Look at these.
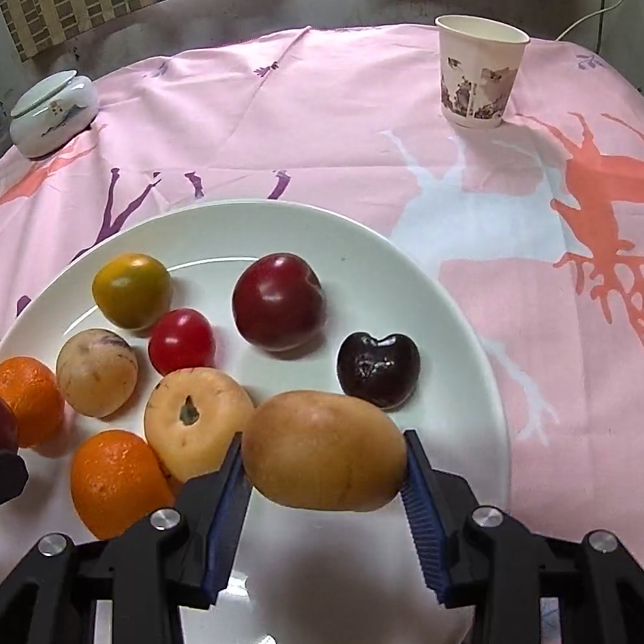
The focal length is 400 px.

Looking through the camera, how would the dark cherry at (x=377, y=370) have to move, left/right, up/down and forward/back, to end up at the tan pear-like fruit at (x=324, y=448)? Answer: 1.9 cm to the left, 1.5 cm down, 5.5 cm back.
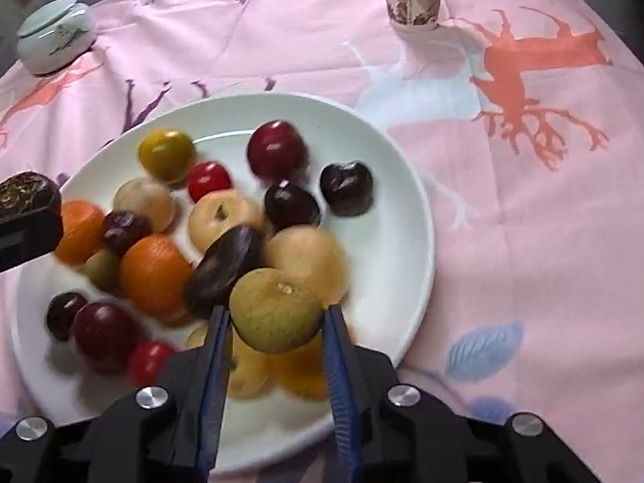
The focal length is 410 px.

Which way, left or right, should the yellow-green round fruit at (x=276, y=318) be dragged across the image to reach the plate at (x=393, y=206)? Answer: Right.
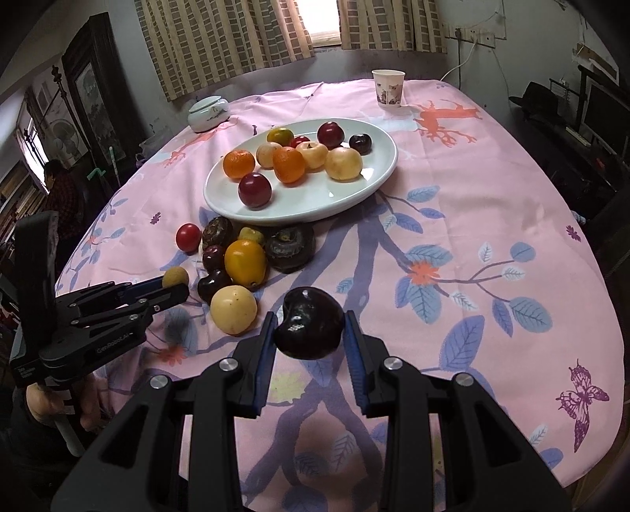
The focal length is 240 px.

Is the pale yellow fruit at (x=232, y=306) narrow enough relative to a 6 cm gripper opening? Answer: Yes.
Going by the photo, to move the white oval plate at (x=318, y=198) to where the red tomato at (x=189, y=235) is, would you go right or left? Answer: Left.
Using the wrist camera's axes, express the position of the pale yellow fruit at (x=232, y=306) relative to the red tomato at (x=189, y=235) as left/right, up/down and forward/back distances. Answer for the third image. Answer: 8.0 cm to the right, 6.1 cm down, 7.8 cm back.
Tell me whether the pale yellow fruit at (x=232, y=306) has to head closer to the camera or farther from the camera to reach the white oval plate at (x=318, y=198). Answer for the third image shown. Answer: Farther.
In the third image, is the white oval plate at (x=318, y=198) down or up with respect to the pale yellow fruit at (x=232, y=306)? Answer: Up.
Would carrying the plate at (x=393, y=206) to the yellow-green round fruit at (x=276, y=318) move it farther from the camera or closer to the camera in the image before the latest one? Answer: Closer.
